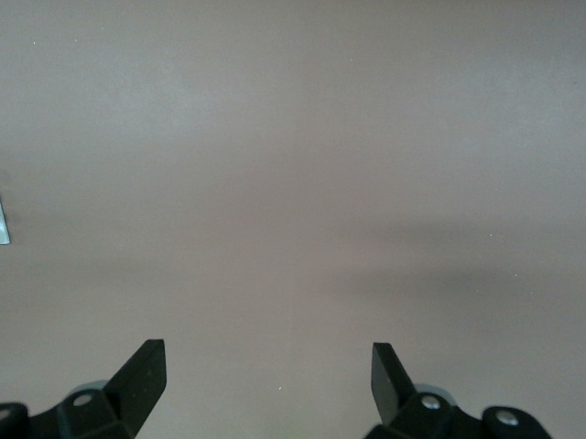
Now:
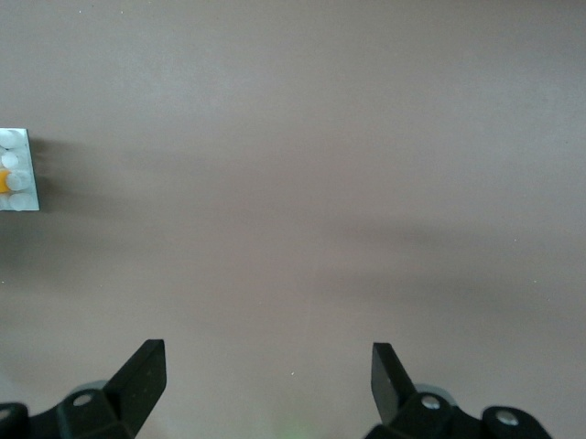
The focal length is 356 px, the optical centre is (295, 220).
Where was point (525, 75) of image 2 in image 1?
[482, 70]
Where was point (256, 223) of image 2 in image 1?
[229, 239]
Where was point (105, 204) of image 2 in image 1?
[76, 232]
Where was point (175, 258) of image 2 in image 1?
[150, 280]
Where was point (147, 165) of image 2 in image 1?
[115, 189]
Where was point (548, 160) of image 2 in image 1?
[514, 152]
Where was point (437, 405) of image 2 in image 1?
on the gripper
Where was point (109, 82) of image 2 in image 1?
[69, 110]
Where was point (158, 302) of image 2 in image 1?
[138, 326]
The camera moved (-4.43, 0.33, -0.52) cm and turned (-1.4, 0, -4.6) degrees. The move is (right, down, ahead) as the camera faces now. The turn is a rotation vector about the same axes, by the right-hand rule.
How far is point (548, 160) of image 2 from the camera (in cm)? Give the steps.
Match in image 1: (514, 152)
Lens distortion: small
Corrected for the turn = (514, 152) rotated by (1.4, 0, 4.6) degrees = (520, 161)
Shift in x = 520 − 548 = -28 px
Pixels from centre = 520 − 295 = 225 px
Depth = (focal length × move right − pixels from centre × move ahead) ÷ shift = (356 × (-4.43) − 225 × (-0.52)) ÷ (-28) = (-1577.08 − (-117)) ÷ (-28) = -1460.08 ÷ (-28) = 52.1 cm
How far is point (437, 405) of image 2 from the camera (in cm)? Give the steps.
Match in image 1: it moves with the camera, so can't triangulate
Depth ≈ 10.2 cm
